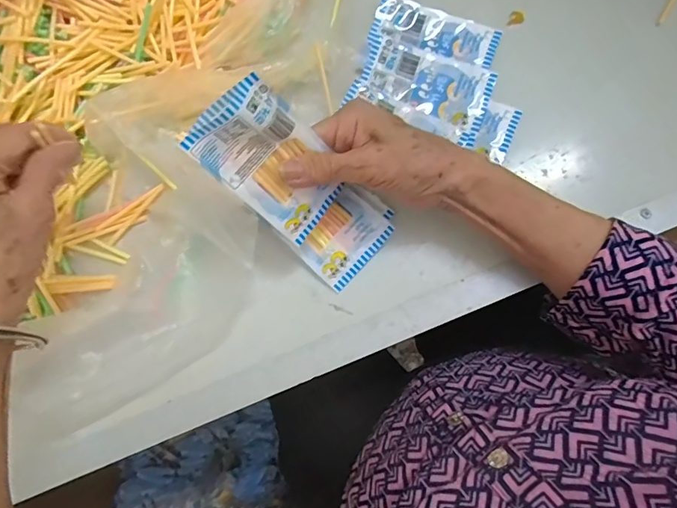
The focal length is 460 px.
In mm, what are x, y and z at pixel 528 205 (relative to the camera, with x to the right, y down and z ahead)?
(124, -32, 299)

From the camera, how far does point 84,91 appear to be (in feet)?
1.28

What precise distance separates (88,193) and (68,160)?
0.10 metres

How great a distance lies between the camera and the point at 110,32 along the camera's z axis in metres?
0.39

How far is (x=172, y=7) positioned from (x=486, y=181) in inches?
11.73

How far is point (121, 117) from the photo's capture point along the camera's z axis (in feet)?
1.17

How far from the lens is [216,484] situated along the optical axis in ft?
2.90

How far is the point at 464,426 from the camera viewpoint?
0.34 metres

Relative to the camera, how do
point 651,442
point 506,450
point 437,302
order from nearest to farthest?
1. point 651,442
2. point 506,450
3. point 437,302

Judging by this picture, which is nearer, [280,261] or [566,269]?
[566,269]

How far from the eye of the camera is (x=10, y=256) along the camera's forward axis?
0.25m

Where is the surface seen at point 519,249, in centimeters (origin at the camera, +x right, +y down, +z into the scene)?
(12.5, -0.3, 31.5)

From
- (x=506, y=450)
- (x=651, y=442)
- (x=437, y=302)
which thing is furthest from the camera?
(x=437, y=302)

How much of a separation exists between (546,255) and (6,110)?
1.385ft

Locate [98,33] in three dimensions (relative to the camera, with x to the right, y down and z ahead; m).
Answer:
(-0.203, -0.187, 0.390)

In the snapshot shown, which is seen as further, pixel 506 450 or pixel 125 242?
pixel 125 242

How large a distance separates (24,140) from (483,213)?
287mm

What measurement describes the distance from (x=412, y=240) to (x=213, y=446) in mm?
725

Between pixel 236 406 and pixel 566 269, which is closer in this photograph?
pixel 566 269

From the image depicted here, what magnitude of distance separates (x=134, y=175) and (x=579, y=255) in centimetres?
34.1

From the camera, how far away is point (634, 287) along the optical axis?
0.948 ft

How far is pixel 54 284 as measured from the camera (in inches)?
14.50

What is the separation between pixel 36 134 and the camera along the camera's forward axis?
0.917 feet
